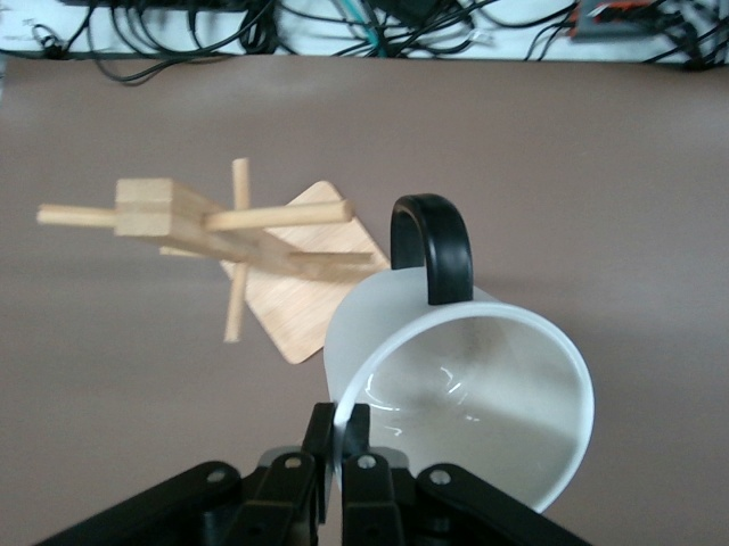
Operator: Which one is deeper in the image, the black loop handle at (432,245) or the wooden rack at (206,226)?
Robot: The wooden rack
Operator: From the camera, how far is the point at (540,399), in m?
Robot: 0.179 meters
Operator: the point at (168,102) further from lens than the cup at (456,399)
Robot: Yes
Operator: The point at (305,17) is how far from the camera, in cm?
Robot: 54.9 centimeters
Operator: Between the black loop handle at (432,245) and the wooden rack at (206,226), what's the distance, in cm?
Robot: 13.0 centimeters
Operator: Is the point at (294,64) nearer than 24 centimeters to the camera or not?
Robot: No
